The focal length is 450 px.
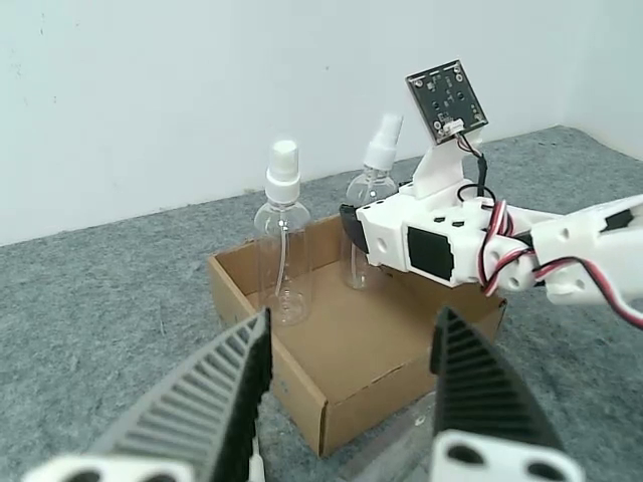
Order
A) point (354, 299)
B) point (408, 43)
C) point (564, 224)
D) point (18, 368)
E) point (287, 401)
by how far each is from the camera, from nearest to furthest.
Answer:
1. point (564, 224)
2. point (287, 401)
3. point (18, 368)
4. point (354, 299)
5. point (408, 43)

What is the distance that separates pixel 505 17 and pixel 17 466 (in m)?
0.65

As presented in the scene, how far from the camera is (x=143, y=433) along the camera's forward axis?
3.17 inches

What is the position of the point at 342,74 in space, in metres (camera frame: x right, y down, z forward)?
(0.024, -0.184, 0.495)

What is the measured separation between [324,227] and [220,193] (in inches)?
6.40

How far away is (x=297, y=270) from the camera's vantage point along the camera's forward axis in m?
0.33

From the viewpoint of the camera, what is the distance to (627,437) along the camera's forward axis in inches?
10.93

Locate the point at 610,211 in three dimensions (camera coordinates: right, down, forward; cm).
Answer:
(12.0, -1.3, 18.9)

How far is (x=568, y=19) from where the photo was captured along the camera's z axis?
61.6 cm

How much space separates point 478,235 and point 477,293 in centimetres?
10.5

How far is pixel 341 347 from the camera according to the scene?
33.0cm

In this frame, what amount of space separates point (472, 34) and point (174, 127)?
1.222ft

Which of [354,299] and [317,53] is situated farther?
[317,53]

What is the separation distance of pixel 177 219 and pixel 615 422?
1.307ft

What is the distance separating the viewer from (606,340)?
1.121ft

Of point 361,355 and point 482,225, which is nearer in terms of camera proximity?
point 482,225

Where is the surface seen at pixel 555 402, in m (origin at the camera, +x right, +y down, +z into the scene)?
(0.153, 0.104, 0.297)

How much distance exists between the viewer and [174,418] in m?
0.08

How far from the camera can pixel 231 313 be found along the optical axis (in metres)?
0.32

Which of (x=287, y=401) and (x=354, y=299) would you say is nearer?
(x=287, y=401)

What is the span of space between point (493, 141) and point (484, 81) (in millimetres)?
91

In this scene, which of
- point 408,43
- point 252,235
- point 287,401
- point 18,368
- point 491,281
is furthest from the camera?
point 408,43

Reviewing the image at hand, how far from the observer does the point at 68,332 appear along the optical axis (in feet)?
1.09
